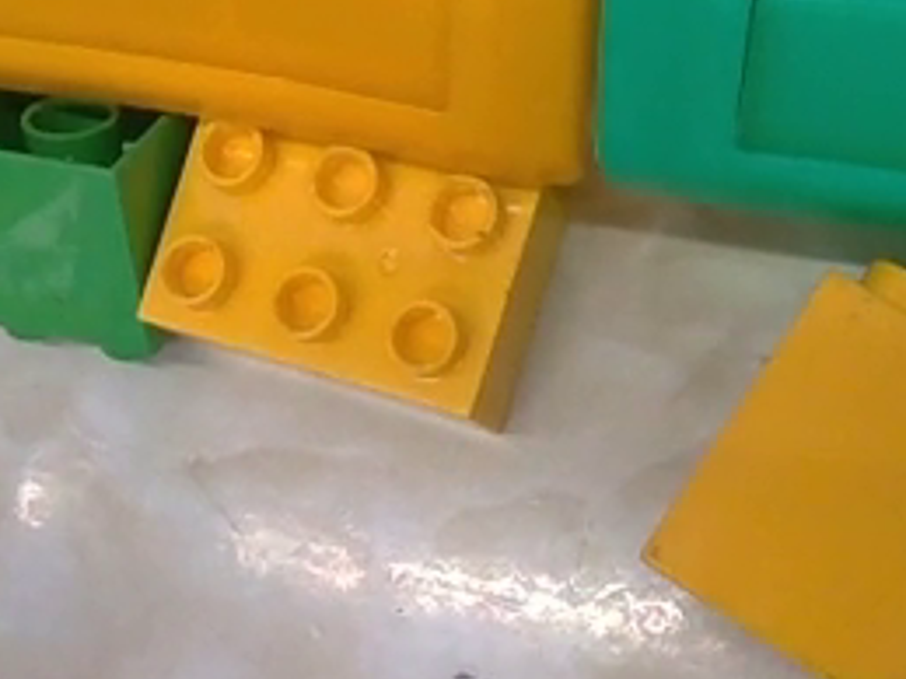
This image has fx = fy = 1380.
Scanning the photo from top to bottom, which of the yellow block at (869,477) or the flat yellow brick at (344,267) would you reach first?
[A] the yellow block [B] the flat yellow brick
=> [B]
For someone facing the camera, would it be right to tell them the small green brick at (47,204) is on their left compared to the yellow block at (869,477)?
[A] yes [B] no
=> [B]
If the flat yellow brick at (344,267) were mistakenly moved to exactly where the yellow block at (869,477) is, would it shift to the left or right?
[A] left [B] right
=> [B]
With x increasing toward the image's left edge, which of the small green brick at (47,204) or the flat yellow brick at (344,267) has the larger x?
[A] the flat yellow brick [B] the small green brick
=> [B]
